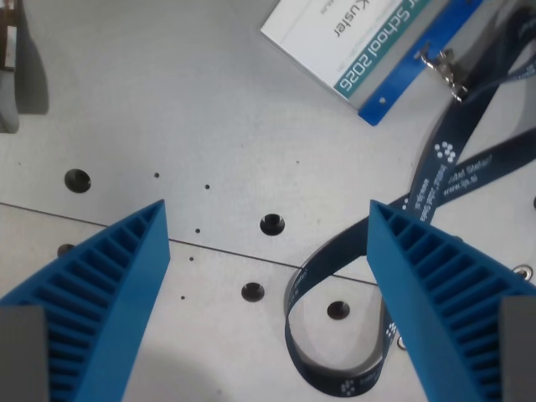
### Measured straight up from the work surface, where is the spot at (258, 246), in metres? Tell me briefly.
Its height is 0.000 m.

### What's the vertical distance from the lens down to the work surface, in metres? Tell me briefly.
It's 0.330 m up.

